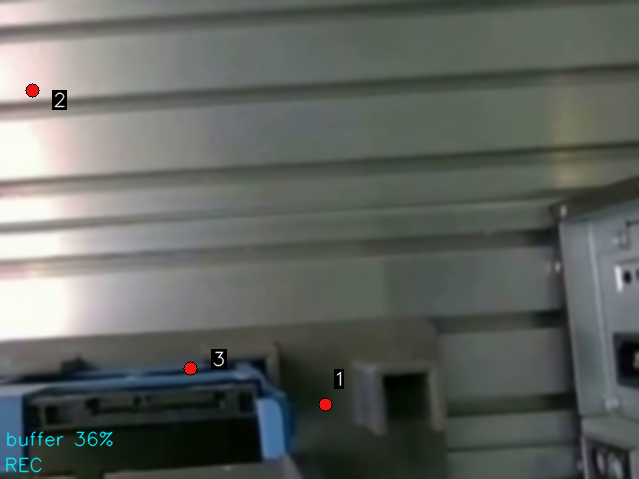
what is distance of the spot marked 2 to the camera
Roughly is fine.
0.38 metres.

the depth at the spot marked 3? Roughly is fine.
0.35 metres.

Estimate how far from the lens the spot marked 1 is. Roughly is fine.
0.38 metres.

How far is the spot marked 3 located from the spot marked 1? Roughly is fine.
0.07 metres.

